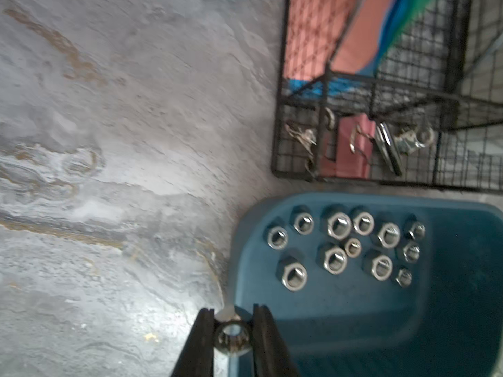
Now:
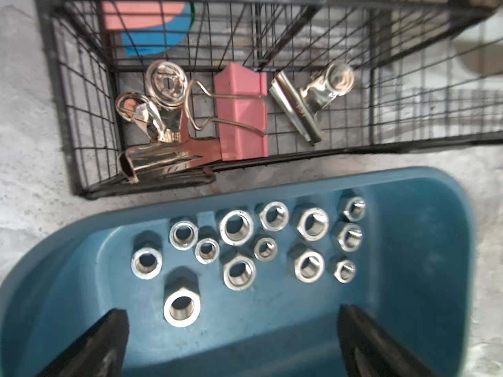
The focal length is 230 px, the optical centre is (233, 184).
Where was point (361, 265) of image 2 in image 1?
[414, 277]
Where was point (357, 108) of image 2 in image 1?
[425, 157]
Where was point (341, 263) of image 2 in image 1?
[401, 271]
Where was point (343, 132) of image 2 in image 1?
[414, 173]
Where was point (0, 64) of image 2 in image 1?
[216, 87]
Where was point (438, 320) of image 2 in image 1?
[480, 323]
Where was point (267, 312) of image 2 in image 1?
[342, 298]
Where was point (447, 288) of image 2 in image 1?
[490, 298]
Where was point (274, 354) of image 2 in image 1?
[341, 335]
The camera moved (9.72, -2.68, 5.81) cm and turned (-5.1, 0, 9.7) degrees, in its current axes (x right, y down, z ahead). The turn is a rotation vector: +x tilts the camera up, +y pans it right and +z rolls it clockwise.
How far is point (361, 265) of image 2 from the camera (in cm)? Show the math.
Match in image 1: (414, 277)
Lens distortion: small, but non-square pixels can throw off triangulation
Estimated depth: about 19.4 cm
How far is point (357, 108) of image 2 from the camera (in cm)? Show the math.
Match in image 1: (425, 157)
Lens distortion: small
Without the rotation = (425, 157) rotated by (5.1, 0, -9.7) degrees = (420, 103)
Shift in x = 420 - 357 = 63 px
Pixels from centre = 420 - 233 = 187 px
Depth = (focal length * move right - pixels from centre * move ahead) / shift = (230 * 9.72 - 187 * 5.81) / 63 = (2235.6 - 1086.47) / 63 = 1149.13 / 63 = 18.2 cm
